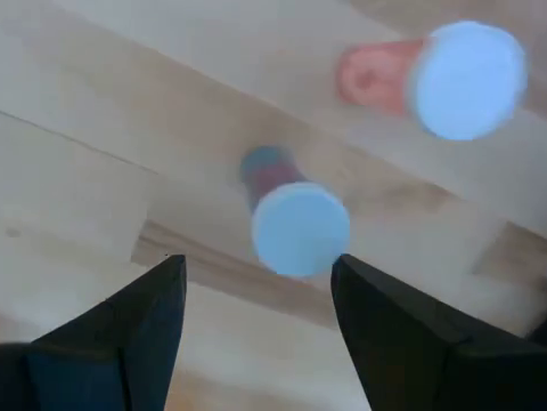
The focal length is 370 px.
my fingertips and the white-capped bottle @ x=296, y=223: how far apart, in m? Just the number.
0.02
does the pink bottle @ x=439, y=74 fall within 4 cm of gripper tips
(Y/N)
N
